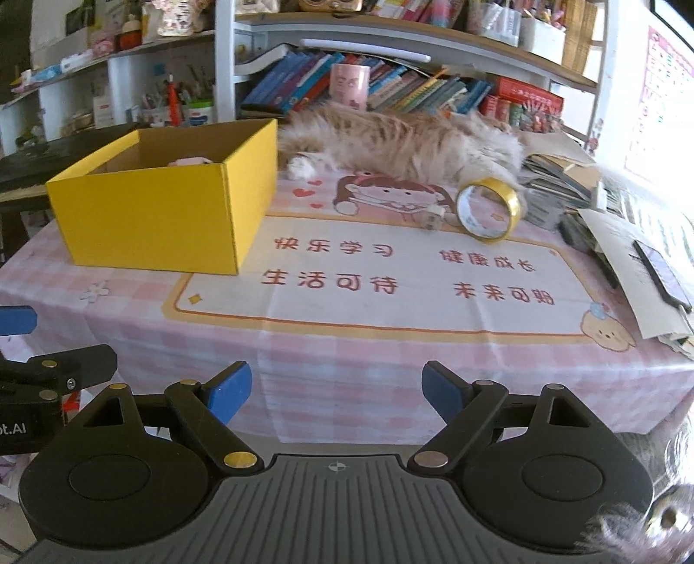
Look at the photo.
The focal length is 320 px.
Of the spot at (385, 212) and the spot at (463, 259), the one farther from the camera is the spot at (385, 212).
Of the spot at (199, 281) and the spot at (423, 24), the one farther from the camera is the spot at (423, 24).
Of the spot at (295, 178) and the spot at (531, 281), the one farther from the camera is the spot at (295, 178).
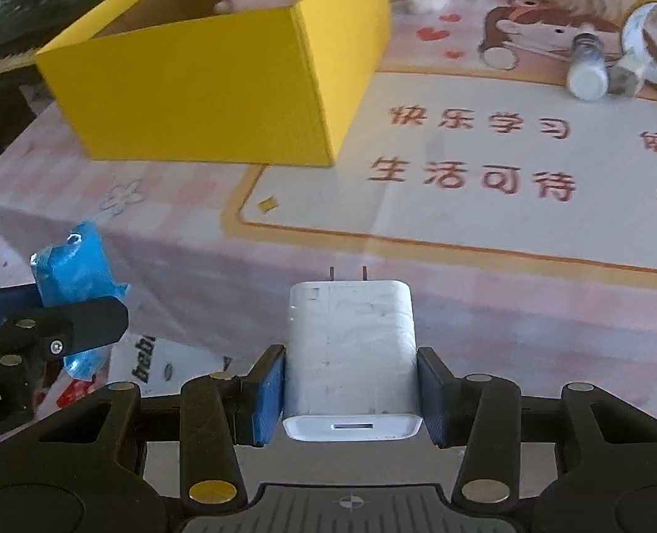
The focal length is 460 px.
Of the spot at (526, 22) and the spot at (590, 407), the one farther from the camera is the spot at (526, 22).
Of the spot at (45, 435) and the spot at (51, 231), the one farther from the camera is the spot at (51, 231).
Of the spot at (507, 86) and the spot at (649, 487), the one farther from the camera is the spot at (507, 86).
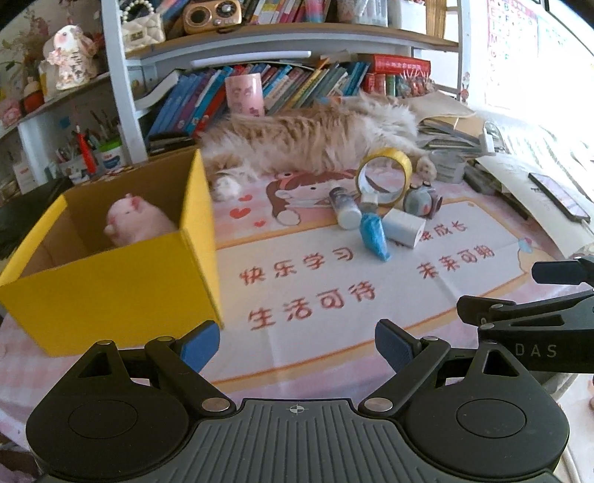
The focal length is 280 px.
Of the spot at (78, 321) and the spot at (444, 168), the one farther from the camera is the spot at (444, 168).
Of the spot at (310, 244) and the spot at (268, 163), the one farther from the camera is the spot at (268, 163).
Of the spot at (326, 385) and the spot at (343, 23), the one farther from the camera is the spot at (343, 23).
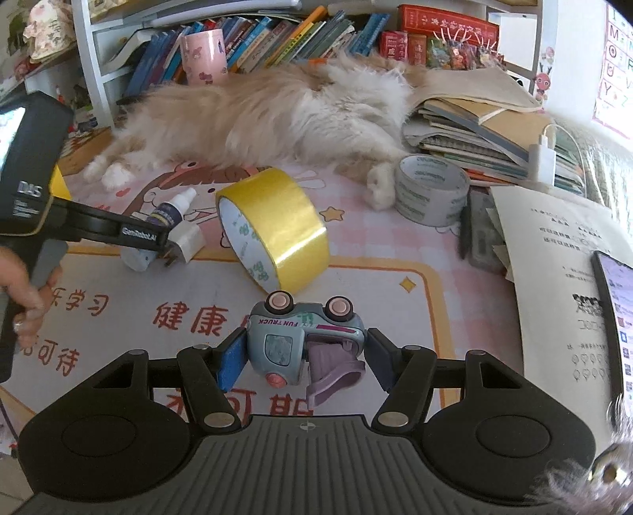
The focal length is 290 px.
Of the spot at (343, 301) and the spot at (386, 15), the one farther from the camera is the spot at (386, 15).
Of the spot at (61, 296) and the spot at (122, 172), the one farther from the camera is the spot at (122, 172).
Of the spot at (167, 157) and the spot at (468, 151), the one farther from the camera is the spot at (167, 157).
